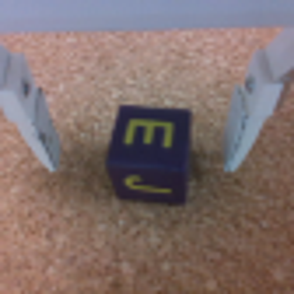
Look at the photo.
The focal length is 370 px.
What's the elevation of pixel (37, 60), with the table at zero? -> Its height is 0.0 cm.
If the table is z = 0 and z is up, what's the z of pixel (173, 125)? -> Its height is 3.6 cm.
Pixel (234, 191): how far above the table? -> Its height is 0.0 cm.
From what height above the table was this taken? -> It's 17.2 cm up.
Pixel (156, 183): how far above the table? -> Its height is 2.2 cm.
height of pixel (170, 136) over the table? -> It's 3.6 cm up.
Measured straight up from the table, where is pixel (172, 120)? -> Its height is 3.6 cm.
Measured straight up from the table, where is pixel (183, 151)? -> It's 3.6 cm up.
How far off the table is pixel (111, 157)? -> Its height is 3.4 cm.
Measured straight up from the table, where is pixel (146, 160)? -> Its height is 3.4 cm.
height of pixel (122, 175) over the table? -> Its height is 2.6 cm.
